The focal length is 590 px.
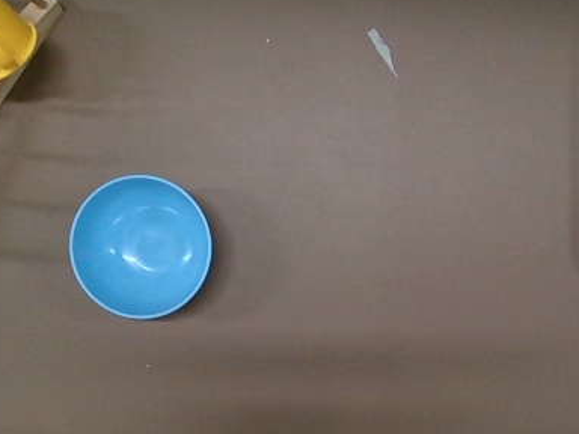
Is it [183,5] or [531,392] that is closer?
[531,392]

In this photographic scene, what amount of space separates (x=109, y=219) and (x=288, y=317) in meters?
0.201

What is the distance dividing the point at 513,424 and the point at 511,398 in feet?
0.087

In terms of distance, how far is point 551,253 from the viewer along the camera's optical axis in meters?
0.569

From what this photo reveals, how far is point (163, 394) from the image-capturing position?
0.596 metres

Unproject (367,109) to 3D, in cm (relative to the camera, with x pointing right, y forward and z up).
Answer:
(7.8, 58.9, 10.7)

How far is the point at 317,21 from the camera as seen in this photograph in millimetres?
596

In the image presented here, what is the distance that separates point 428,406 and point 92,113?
452 mm

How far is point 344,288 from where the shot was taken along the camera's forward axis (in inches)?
23.02

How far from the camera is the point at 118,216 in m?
0.581

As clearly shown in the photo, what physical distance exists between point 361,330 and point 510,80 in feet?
0.952

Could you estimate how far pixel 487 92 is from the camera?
0.580 m

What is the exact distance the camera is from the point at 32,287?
2.005 ft

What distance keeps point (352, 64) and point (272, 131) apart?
10.4cm

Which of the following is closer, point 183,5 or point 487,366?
point 487,366

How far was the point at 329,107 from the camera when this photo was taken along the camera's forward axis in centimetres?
59.2

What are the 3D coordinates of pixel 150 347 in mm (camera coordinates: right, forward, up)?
(-143, 599, -135)

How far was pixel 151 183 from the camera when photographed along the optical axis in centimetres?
56.3

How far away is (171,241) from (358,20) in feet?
0.946

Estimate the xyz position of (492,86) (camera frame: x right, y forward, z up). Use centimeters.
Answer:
(20.2, 58.0, 12.9)

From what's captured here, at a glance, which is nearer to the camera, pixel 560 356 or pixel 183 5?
pixel 560 356
